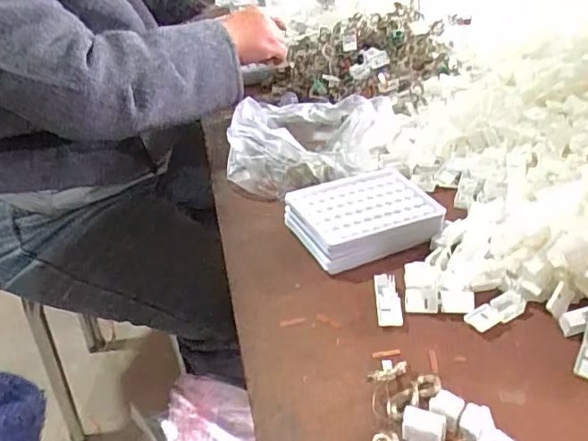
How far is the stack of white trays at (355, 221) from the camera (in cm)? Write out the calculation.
Edges: (299, 240), (431, 197)
Real size ≈ 13.7 cm
Size in the image = √((431 - 299)² + (240 - 197)²) = 139 px
Focal length ≈ 550 px
Distance = focal length · real size / size in the image = 550 · 13.7 / 139 = 54.2 cm
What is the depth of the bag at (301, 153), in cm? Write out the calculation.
Edges: (226, 133), (396, 131)
Real size ≈ 20.7 cm
Size in the image = √((396 - 226)² + (133 - 131)²) = 170 px
Distance = focal length · real size / size in the image = 550 · 20.7 / 170 = 67.0 cm
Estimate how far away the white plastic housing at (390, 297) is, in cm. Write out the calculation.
Edges: (385, 273), (391, 326)
Real size ≈ 4.6 cm
Size in the image = √((391 - 385)² + (326 - 273)²) = 53 px
Distance = focal length · real size / size in the image = 550 · 4.6 / 53 = 47.7 cm
